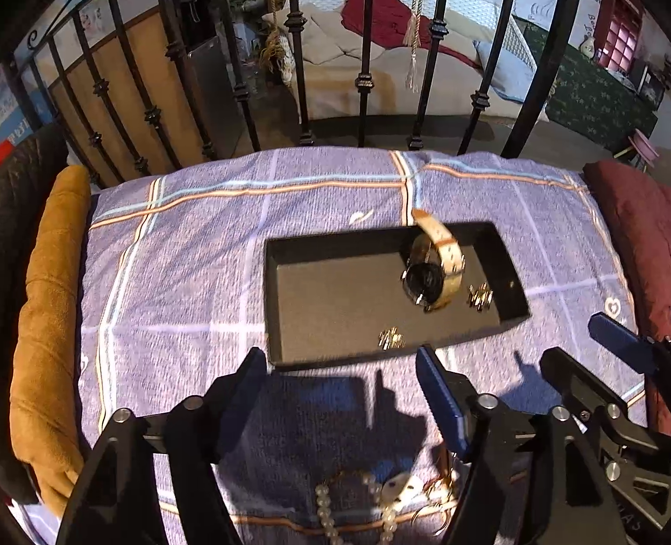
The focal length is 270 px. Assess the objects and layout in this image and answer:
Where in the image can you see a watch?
(435,268)

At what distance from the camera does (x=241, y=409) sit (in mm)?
83

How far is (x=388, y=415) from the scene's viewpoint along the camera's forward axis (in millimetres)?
176

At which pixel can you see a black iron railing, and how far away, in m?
[364,83], 0.386 m

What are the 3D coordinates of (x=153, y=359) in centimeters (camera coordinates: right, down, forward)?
(-16.0, 7.4, 18.7)

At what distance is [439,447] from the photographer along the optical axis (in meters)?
0.162

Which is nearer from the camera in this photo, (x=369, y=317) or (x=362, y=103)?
(x=369, y=317)

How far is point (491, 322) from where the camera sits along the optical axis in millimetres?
209

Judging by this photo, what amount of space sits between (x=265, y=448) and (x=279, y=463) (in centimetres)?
1.5

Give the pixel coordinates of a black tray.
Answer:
(333, 299)

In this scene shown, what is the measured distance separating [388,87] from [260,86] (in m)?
1.005

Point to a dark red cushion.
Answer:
(641, 246)

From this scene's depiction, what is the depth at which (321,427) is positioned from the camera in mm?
172

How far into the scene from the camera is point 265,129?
115.5cm

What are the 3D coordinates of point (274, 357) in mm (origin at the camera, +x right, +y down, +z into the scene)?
(-40, 55, 167)

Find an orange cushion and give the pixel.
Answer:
[48, 312]

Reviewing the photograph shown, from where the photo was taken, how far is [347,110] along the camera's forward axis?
2.710ft

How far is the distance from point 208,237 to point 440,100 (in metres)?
0.937

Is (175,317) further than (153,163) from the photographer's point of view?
No

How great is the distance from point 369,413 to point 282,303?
11.1 cm

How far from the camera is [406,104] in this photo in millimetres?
805

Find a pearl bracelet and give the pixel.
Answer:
[342,523]

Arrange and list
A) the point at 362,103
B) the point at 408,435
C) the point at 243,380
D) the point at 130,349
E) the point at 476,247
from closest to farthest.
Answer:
the point at 243,380 → the point at 408,435 → the point at 130,349 → the point at 476,247 → the point at 362,103
